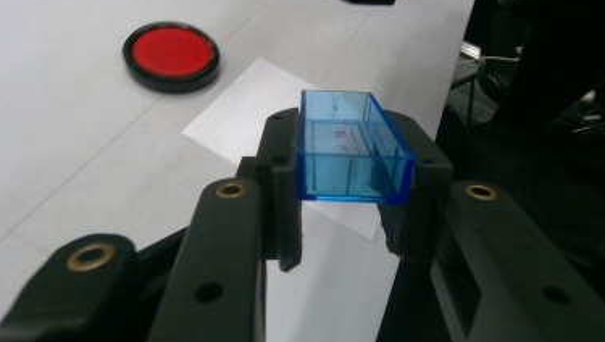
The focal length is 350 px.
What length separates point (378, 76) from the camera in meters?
0.323

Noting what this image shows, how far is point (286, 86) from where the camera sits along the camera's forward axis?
290mm

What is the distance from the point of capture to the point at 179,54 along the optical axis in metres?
0.267

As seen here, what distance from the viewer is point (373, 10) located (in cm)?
38.4

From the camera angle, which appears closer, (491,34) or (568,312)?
(568,312)

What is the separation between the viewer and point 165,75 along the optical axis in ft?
0.829

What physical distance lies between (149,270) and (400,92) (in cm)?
28.9

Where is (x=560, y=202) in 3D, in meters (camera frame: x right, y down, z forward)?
(0.226, 0.028, 0.297)

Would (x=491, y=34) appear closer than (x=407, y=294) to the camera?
No

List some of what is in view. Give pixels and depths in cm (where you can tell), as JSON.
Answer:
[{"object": "clear blue stamp cap", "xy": [347, 128]}, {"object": "paper", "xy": [241, 116], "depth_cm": 26.2}]

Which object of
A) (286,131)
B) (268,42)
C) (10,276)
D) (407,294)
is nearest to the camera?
(286,131)

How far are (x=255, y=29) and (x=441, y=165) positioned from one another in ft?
0.917

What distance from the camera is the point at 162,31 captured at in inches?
10.88

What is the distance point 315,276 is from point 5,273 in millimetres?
157

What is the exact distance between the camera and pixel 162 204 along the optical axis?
212mm

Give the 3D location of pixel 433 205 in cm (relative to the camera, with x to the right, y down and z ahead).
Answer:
(3.3, 0.9, 8.8)

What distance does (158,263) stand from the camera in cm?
7.3

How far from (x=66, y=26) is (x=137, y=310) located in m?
0.295
